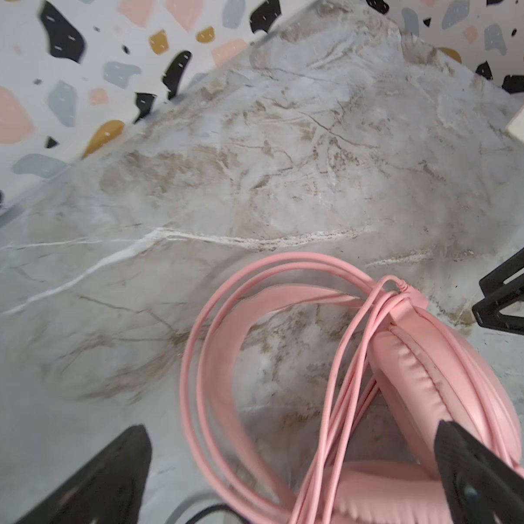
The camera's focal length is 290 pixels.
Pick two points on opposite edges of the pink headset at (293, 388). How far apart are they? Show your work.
Real size ≈ 22.1 cm
Edge pixels: (180, 388), (502, 388)
Size in pixels = 502 - 180 = 322 px
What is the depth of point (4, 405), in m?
0.231
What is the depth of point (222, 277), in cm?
27.1
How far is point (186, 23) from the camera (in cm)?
33.1
